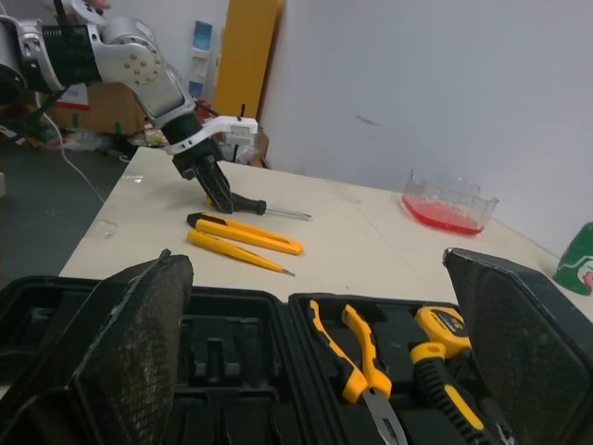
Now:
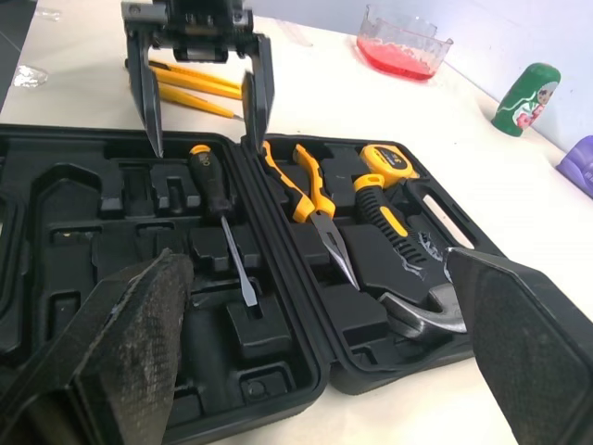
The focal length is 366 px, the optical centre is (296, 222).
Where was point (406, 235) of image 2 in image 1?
[481, 427]
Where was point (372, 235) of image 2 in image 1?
[438, 425]
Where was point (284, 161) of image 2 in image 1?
[333, 323]
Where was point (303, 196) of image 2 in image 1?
[354, 368]
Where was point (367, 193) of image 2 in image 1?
[427, 366]
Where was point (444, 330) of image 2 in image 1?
out of view
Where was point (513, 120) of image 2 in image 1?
[579, 278]
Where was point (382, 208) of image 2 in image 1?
[446, 387]
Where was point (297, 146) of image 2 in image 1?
[347, 306]
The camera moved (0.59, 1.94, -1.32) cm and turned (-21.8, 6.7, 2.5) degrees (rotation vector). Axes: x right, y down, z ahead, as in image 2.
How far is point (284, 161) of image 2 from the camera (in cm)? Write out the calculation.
Same point in image 1: (333, 323)
Lens distortion: small
With the camera's turn undone = (333, 323) rotated by (21.8, -6.7, -2.5) degrees = (290, 180)
Disparity in y = 180 - 161 = 19 px
Pixels from centre = 180 - 222 = -42 px
Depth = (focal length × move down - pixels from centre × move ahead) / disparity = (366 × 1.94 - (-42) × (-1.32)) / 19 = (710.04 - 55.44) / 19 = 654.6 / 19 = 34.5 cm
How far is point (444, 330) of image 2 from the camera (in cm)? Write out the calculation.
Same point in image 1: out of view, so can't triangulate
Depth ≈ 22.7 cm
